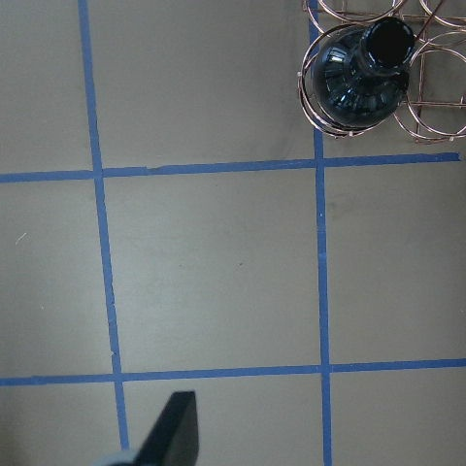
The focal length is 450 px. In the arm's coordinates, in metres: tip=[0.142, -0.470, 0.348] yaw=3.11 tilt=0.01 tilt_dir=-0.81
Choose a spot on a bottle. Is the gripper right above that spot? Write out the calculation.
Bottle: pixel (367, 94)
Going straight down, the gripper lands at: (311, 258)
Gap right in the image ≈ 0.036 m
Gap up in the image ≈ 0.140 m
Image right, in the arm's axes = (cos(yaw), sin(yaw)) = (cos(3.11), sin(3.11)) = (-1.000, 0.032)
Image up, in the arm's axes = (-sin(yaw), cos(yaw)) = (-0.032, -1.000)
Move = gap right · image right + gap up · image up = 0.036 · (-1.000, 0.032) + 0.140 · (-0.032, -1.000) = (-0.040, -0.139) m
New position = tip + move = (0.142, -0.470) + (-0.040, -0.139) = (0.102, -0.609) m
Distance to move = √((-0.040)² + (-0.139)²) = 0.145 m
Lined up (within 0.02 m)? 0.145 ≥ 0.02, so no
